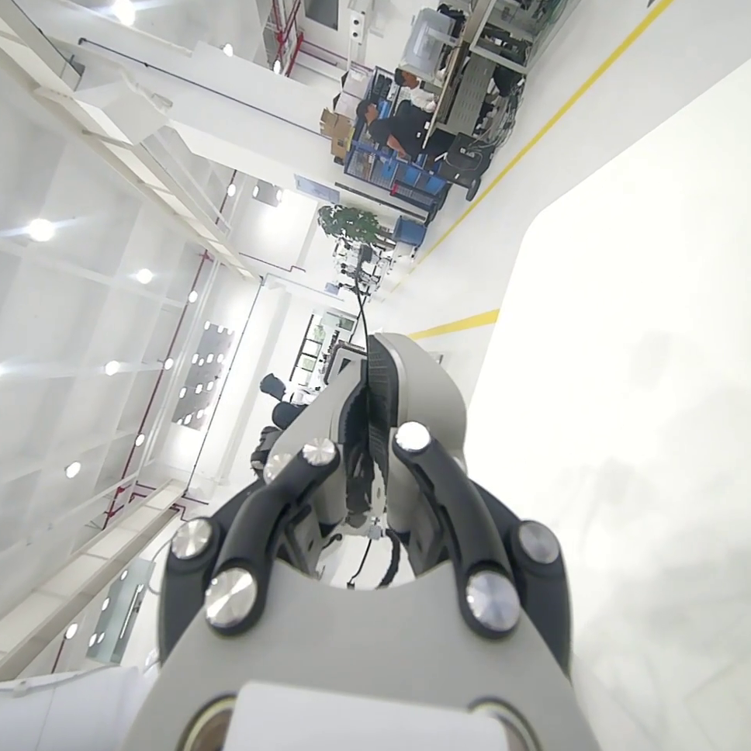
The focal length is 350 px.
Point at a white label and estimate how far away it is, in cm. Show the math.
Pixel: (287, 737)
Opposite edges: (227, 736), (505, 736)
Span in pixels = 505 - 227 = 278 px
True span ≈ 3.8 cm
Distance from the camera = focal length · true span / span in pixels = 350 · 3.8 / 278 = 4.8 cm
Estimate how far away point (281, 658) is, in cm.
5.4
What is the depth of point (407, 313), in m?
4.723
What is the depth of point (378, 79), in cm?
433.4
